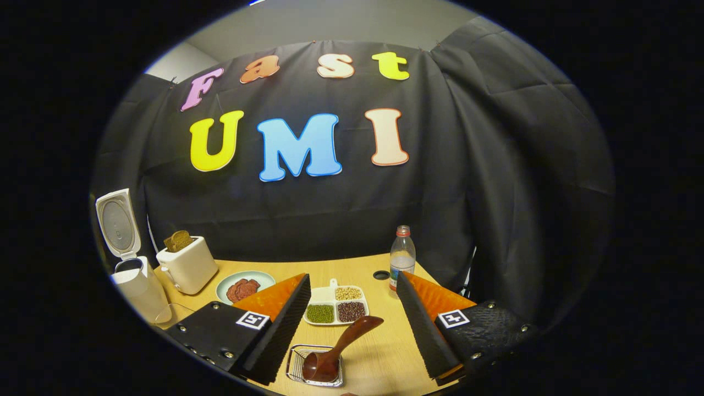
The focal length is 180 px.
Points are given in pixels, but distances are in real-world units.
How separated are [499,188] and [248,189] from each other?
3.274 feet

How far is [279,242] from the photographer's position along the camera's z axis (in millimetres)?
705

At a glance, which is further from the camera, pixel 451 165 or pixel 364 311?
pixel 451 165

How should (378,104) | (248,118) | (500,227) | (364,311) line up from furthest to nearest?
1. (378,104)
2. (248,118)
3. (500,227)
4. (364,311)

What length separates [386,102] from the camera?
71.6cm

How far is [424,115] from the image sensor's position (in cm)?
72.5

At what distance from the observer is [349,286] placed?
0.448 metres

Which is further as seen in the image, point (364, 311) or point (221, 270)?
point (221, 270)

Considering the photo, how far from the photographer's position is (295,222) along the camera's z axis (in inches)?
27.88

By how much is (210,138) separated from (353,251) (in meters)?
0.917

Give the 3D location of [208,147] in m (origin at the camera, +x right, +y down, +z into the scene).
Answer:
(-0.678, -0.281, 0.575)

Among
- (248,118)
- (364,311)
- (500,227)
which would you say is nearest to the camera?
(364,311)

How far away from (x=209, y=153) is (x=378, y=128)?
79.2cm

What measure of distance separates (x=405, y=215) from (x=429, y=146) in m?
0.385

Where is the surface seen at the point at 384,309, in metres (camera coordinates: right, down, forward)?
(0.073, 0.301, 0.348)

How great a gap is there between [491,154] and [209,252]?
1.149m

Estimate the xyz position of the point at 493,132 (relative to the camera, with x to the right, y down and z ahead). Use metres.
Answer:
(0.562, -0.311, 0.491)

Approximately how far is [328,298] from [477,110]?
977mm

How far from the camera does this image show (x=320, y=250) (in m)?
0.743

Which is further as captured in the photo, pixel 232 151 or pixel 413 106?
pixel 413 106

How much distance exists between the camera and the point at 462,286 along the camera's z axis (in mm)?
576

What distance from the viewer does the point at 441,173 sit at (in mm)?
705

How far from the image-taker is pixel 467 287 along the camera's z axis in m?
0.555
